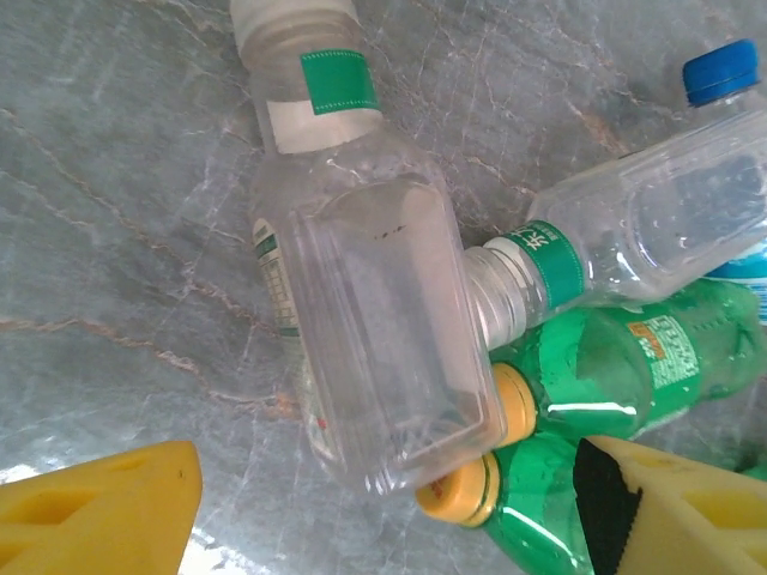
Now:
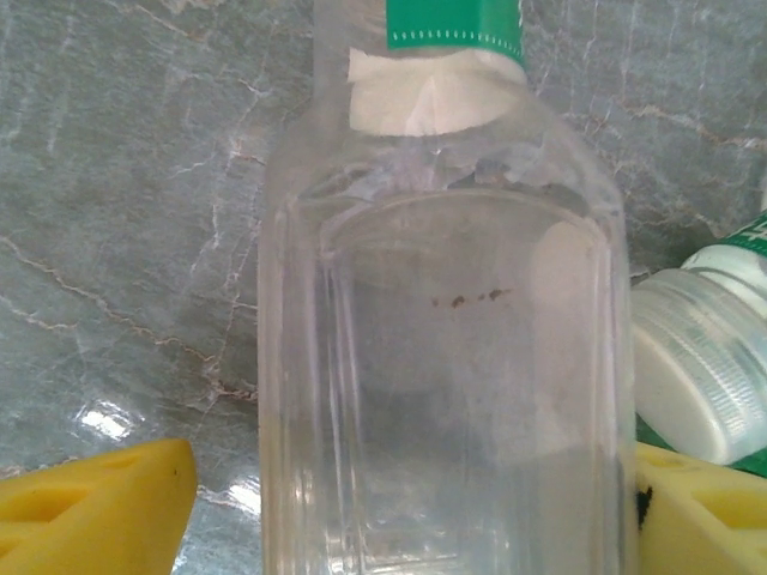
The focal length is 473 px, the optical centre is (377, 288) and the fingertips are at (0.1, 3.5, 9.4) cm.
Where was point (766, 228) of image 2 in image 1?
[520, 231]
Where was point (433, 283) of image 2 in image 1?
[371, 228]
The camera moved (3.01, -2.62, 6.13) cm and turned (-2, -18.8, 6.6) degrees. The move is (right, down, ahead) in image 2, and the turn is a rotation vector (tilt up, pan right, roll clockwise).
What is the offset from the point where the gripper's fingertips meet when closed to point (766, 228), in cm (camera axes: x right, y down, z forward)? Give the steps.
In image 1: (520, 231)
Lens distortion: small
Without the rotation = (520, 231) rotated by (2, 18.8, -6.6) degrees = (706, 173)
Disparity in x = 706 - 766 = -60 px
Pixels from centre = 706 - 377 = 329 px
Depth = (focal length × move right - pixels from centre × move ahead) / disparity = (473 × 3.01 - 329 × 6.13) / (-60) = (1423.73 - 2016.77) / (-60) = -593.04 / (-60) = 9.9 cm
Right of the camera = (x - centre x) × depth / focal length = (766 - 377) × 9.9 / 473 = 8.1 cm
Down from the camera = (y - centre y) × depth / focal length = (228 - 288) × 9.9 / 473 = -1.3 cm
From the fingertips = (right, down, depth) - fingertips = (8.1, -1.3, 9.9) - (0.1, 3.5, 9.4) = (8.0, -4.8, 0.5) cm
Would closing now pinch that exact spot? no
